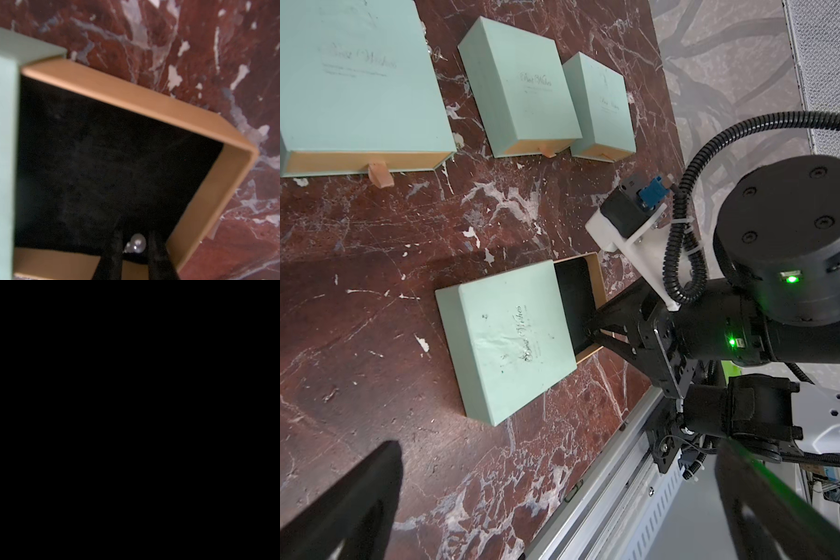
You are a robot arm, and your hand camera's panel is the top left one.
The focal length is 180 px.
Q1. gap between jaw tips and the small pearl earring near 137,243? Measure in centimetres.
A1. roughly 0.3 centimetres

